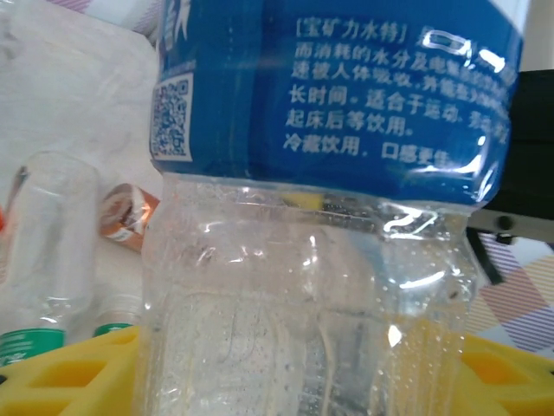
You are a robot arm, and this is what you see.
- 3D dist pixel (26, 354) to pixel (41, 246): 72 mm.
- 3D dist pixel (61, 357) to pixel (339, 361): 54 mm.
- 3D dist pixel (262, 356) to pixel (66, 31): 616 mm.
- greater camera distance (pixel (61, 357), pixel (26, 354)): Pixel (26, 354).
- pixel (41, 246) rearward offset from pixel (262, 356): 182 mm.
